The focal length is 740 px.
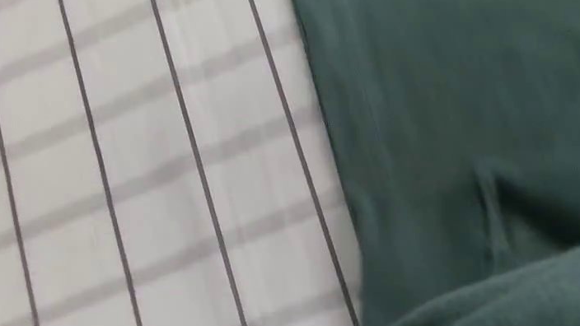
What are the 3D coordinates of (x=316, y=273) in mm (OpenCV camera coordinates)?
(12, 50, 331)

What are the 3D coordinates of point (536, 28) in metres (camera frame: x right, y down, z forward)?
(0.110, -0.061, 0.331)

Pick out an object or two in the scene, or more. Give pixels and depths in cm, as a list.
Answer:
- cloth (541, 82): 32.2 cm

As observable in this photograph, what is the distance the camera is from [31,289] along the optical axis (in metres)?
0.37

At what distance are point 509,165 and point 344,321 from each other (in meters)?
0.10

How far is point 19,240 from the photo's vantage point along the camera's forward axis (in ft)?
1.25

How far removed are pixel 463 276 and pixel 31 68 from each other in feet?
0.82

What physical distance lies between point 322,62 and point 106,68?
0.375 ft

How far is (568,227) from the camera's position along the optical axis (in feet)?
0.96

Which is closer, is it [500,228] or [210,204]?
[500,228]

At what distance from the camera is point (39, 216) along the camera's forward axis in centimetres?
38.2

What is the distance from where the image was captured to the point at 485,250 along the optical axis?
0.995ft

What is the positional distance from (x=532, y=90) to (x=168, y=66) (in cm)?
17.9

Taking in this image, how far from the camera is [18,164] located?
1.293ft

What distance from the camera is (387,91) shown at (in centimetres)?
34.5

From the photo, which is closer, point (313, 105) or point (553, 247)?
point (553, 247)

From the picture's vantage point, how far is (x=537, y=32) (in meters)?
0.33

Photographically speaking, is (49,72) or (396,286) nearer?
(396,286)
